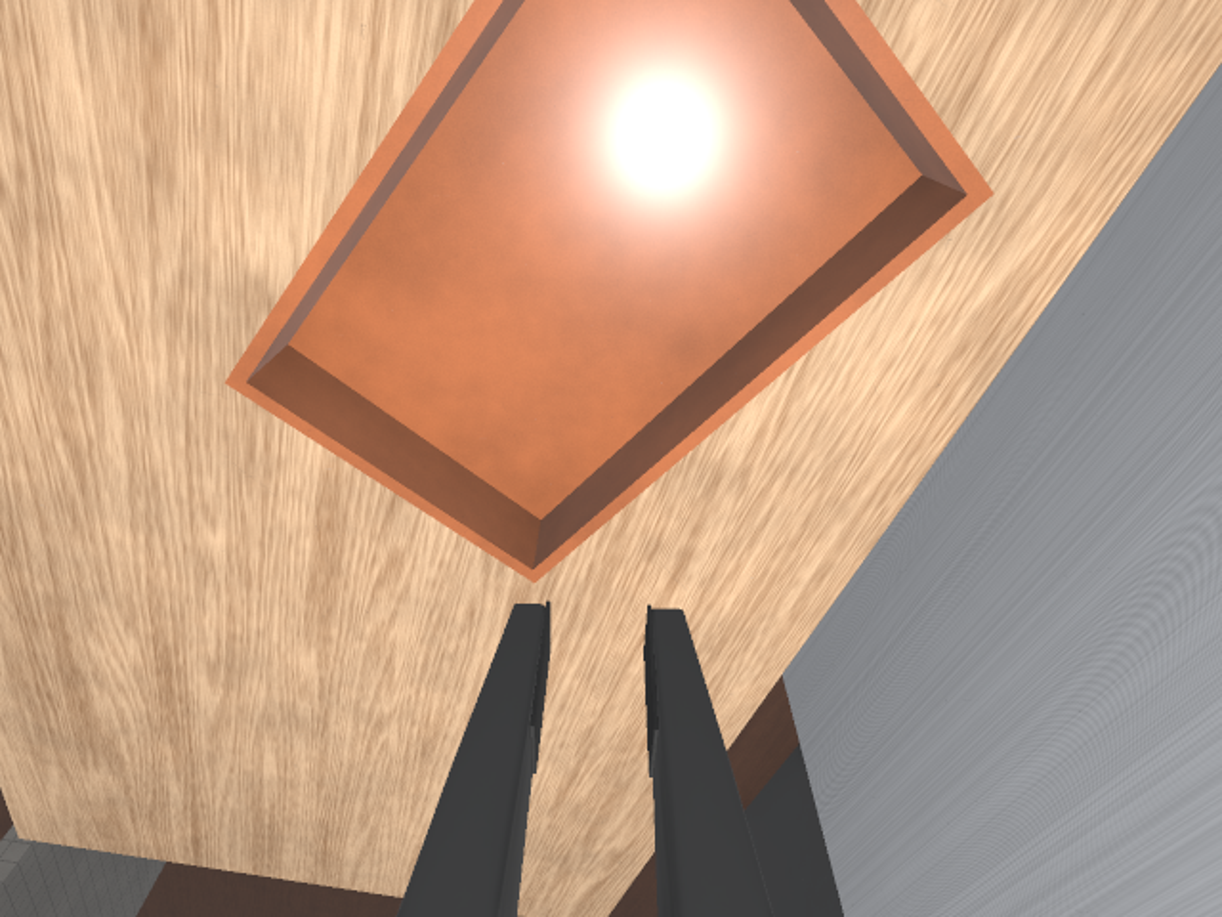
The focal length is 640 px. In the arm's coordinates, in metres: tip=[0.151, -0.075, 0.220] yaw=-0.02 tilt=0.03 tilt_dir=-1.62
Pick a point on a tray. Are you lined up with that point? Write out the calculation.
Tray: pixel (602, 251)
Spot straight below the gripper: (610, 291)
Error right in the picture ≈ -0.003 m
Error up in the picture ≈ 0.017 m
Picture right, in the arm's axes = (cos(yaw), sin(yaw)) = (cos(-0.02), sin(-0.02)) = (1.000, -0.020)
Picture up, in the arm's axes = (-sin(yaw), cos(yaw)) = (0.020, 1.000)
Move = error right * picture right + error up * picture up = -0.003 * (1.000, -0.020) + 0.017 * (0.020, 1.000) = (-0.003, 0.017) m
New position = tip + move = (0.151, -0.075) + (-0.003, 0.017) = (0.148, -0.058) m
Distance to move = sqrt((-0.003)^2 + 0.017^2) = 0.017 m
Lined up (within 0.02 m)? 0.017 < 0.02, so yes
